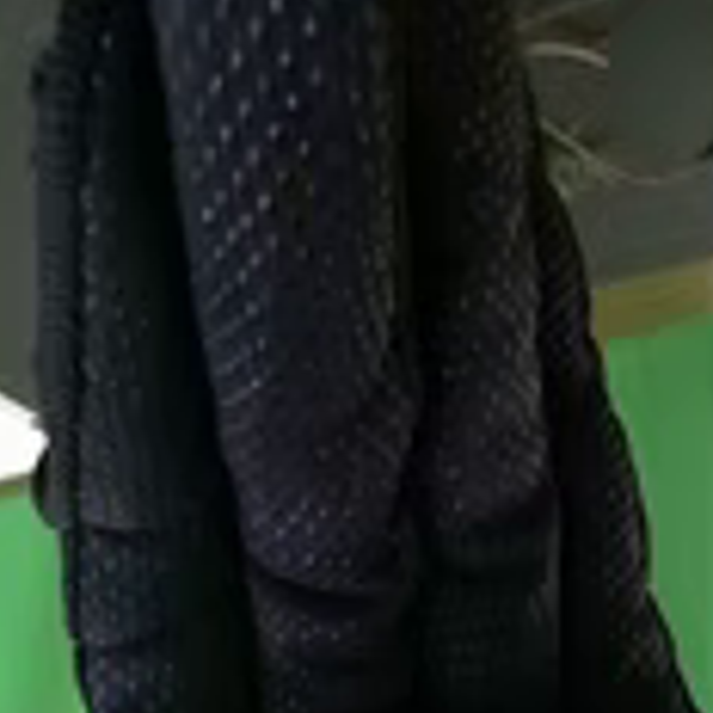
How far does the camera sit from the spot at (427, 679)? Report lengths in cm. approx. 7.7 centimetres
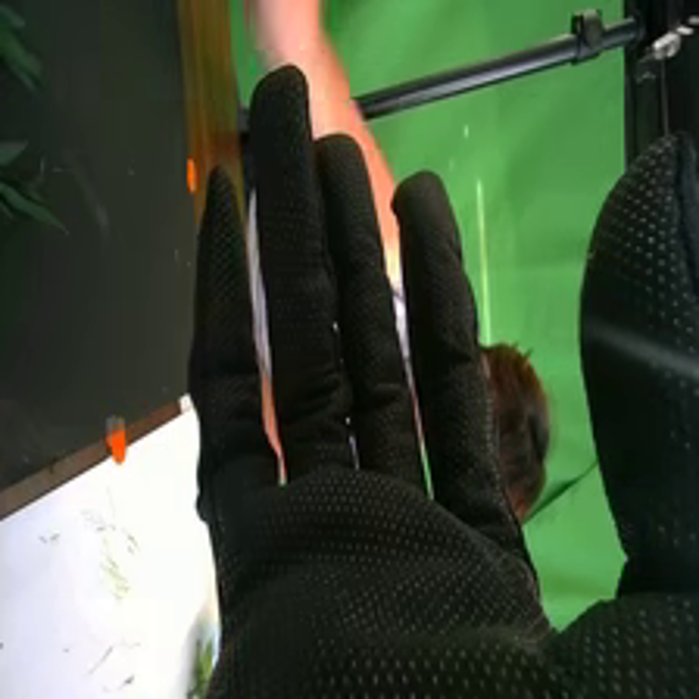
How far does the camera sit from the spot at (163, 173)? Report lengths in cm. approx. 30.7 centimetres
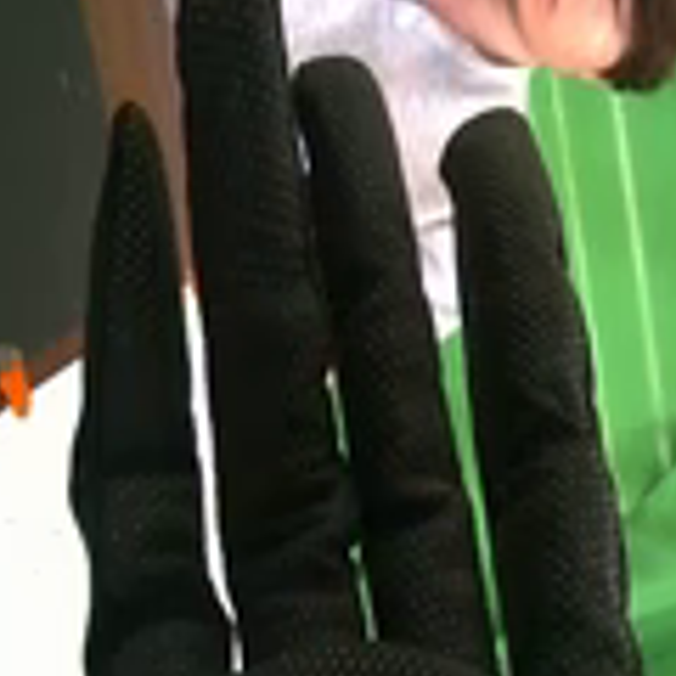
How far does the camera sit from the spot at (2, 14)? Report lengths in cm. approx. 30.4 centimetres
